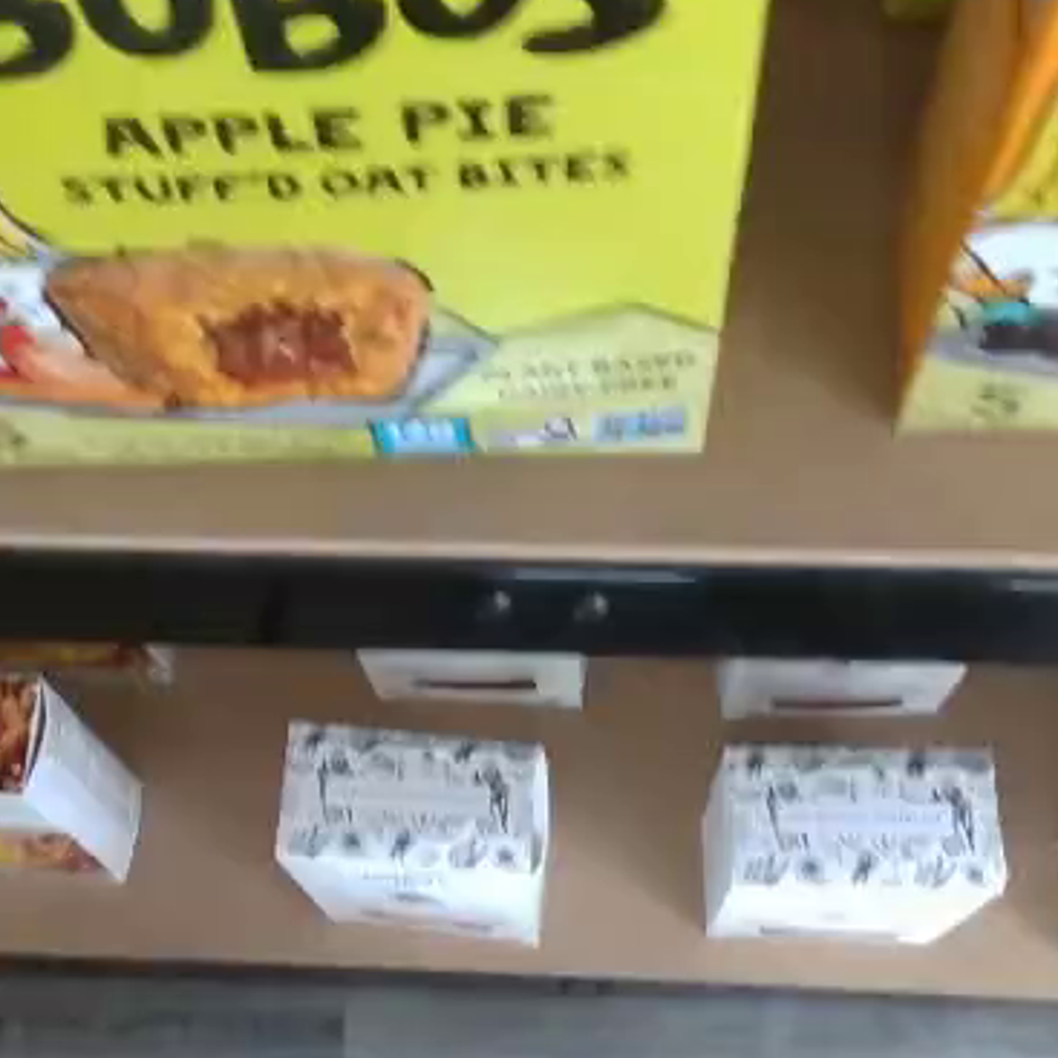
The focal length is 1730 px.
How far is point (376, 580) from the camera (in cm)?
36.9
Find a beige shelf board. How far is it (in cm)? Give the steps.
Pixel: (209, 898)
Opposite edges: (428, 968), (439, 706)
Size in pixels = sqrt((439 - 428)^2 + (968 - 706)^2) = 262 px
Real size: about 15.2 cm
Depth = focal length * real size / size in pixels = 1730 * 15.2 / 262 = 100.4 cm
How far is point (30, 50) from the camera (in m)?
0.242
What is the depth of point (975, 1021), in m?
1.012
